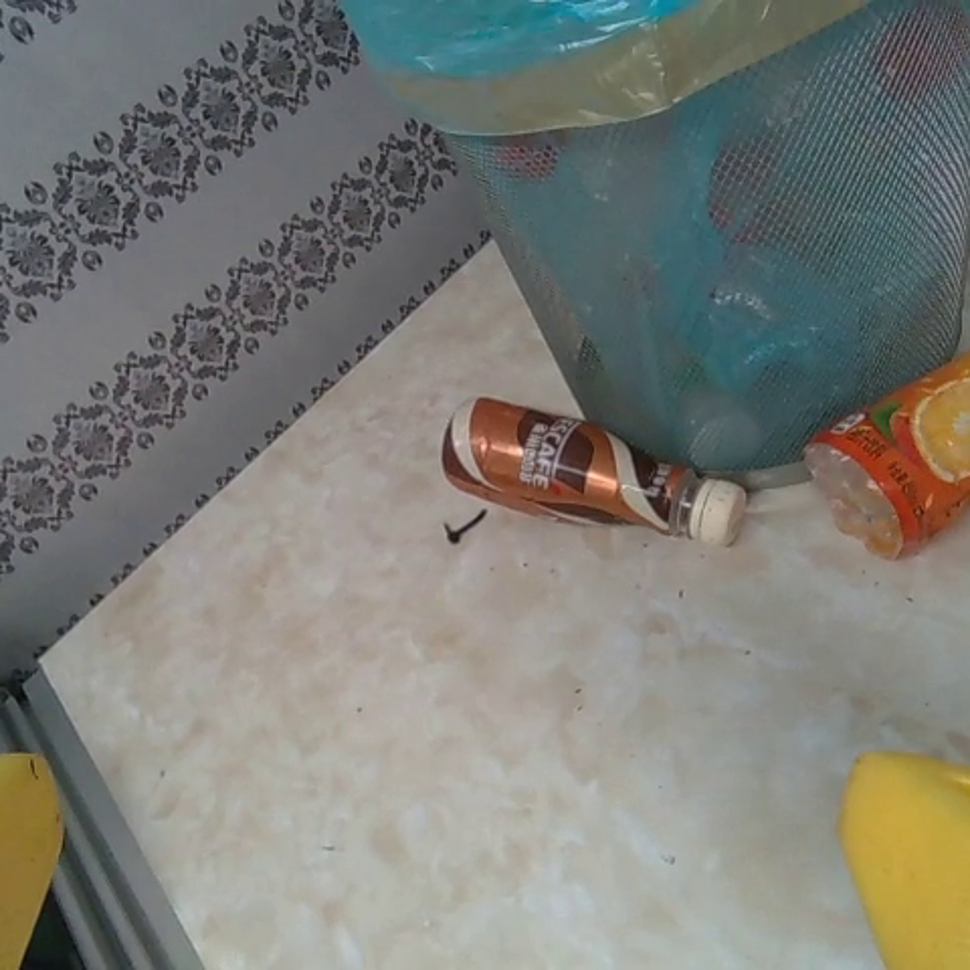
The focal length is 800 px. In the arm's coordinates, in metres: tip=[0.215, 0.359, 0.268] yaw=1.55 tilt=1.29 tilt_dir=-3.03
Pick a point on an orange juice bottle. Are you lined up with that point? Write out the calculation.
Orange juice bottle: pixel (936, 445)
Going straight down, the gripper lands: below the image
Gap right in the image ~ 0.136 m
Gap up in the image ~ 0.207 m
Image right, in the arm's axes = (cos(yaw), sin(yaw)) = (cos(1.55), sin(1.55)) = (0.021, 1.000)
Image up, in the arm's axes = (-sin(yaw), cos(yaw)) = (-1.000, 0.021)
Move = gap right * image right + gap up * image up = 0.136 * (0.021, 1.000) + 0.207 * (-1.000, 0.021) = (-0.204, 0.140) m
Goal = tip + move = (0.215, 0.359) + (-0.204, 0.140) = (0.011, 0.499) m
Length of the move = sqrt((-0.204)**2 + 0.140**2) = 0.247 m
Lined up (within 0.02 m)? 0.247 >= 0.02, so no
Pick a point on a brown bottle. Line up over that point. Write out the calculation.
Brown bottle: pixel (536, 463)
Going straight down, the gripper lands: below the image
Gap right in the image ~ -0.035 m
Gap up in the image ~ 0.273 m
Image right, in the arm's axes = (cos(yaw), sin(yaw)) = (cos(1.55), sin(1.55)) = (0.021, 1.000)
Image up, in the arm's axes = (-sin(yaw), cos(yaw)) = (-1.000, 0.021)
Move = gap right * image right + gap up * image up = -0.035 * (0.021, 1.000) + 0.273 * (-1.000, 0.021) = (-0.274, -0.029) m
Goal = tip + move = (0.215, 0.359) + (-0.274, -0.029) = (-0.059, 0.330) m
Length of the move = sqrt((-0.274)**2 + (-0.029)**2) = 0.276 m
Lined up before the move (within 0.02 m)? 0.276 >= 0.02, so no
